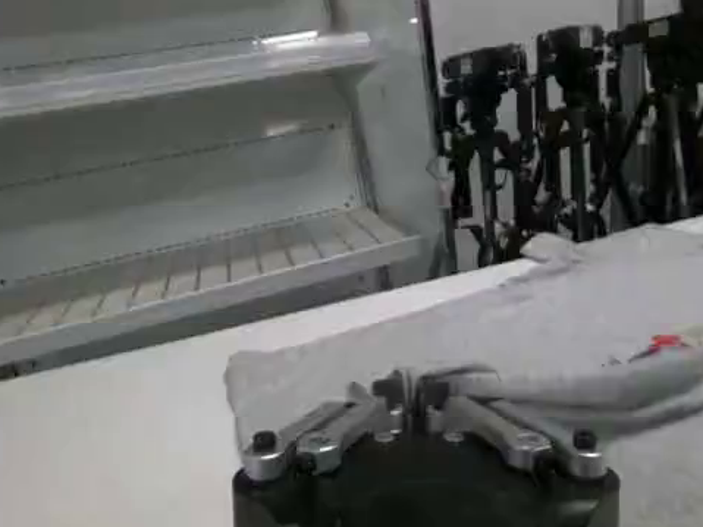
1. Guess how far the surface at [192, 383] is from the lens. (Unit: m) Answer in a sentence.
The surface at [192, 383] is at a depth of 0.444 metres.
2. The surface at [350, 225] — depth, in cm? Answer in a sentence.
The surface at [350, 225] is at a depth of 113.2 centimetres.
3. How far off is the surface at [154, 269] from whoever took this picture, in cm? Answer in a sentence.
The surface at [154, 269] has a depth from the camera of 105.7 centimetres.
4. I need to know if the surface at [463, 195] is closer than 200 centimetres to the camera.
yep
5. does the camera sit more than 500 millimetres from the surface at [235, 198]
yep
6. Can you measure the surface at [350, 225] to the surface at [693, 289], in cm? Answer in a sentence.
A string stretched from the surface at [350, 225] to the surface at [693, 289] would measure 78.5 centimetres.
